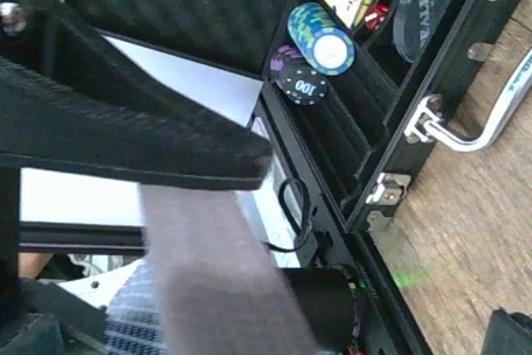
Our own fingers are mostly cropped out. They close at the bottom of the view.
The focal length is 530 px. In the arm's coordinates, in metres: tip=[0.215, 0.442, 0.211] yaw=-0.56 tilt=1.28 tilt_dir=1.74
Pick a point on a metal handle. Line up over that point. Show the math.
Metal handle: at (426, 127)
Spot straight below the gripper: right of the image
Offset right in the image ≈ -0.138 m
Offset up in the image ≈ 0.125 m
Image right, in the arm's axes = (cos(yaw), sin(yaw)) = (cos(-0.56), sin(-0.56)) = (0.847, -0.531)
Image up, in the arm's axes = (-sin(yaw), cos(yaw)) = (0.531, 0.847)
Move = offset right * image right + offset up * image up = -0.138 * (0.847, -0.531) + 0.125 * (0.531, 0.847) = (-0.051, 0.179) m
Target = tip + move = (0.215, 0.442) + (-0.051, 0.179) = (0.164, 0.621) m
Length of the move = sqrt((-0.051)^2 + 0.179^2) = 0.186 m
Already lined up (within 0.02 m)? 0.186 >= 0.02, so no
